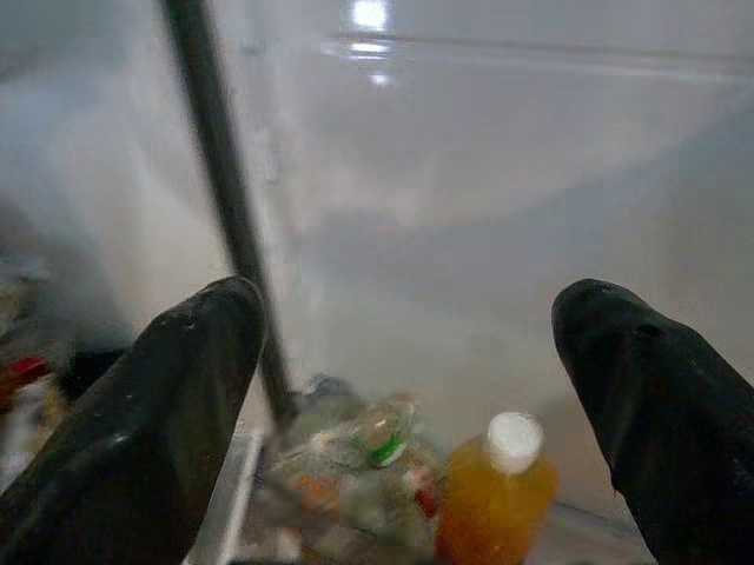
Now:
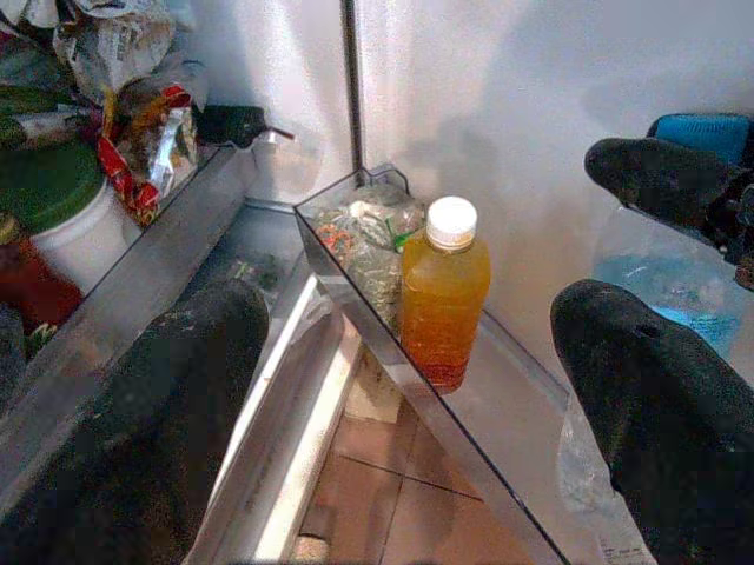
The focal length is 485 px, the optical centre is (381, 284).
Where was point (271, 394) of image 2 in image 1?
out of view
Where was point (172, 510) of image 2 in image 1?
on the gripper
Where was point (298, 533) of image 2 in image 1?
out of view
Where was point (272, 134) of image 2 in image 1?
hidden
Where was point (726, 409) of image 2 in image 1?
on the gripper
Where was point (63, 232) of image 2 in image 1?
out of view
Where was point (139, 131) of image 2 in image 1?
out of view
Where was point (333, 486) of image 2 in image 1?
out of view
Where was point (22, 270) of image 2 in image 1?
out of view
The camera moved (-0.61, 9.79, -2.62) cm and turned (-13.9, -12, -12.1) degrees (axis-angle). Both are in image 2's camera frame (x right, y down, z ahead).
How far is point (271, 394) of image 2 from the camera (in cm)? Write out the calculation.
Match in image 1: out of view, so can't triangulate
Depth by eye: about 47.5 cm
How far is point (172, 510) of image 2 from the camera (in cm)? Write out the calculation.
Match in image 1: it moves with the camera, so can't triangulate
Depth by eye: about 6.6 cm
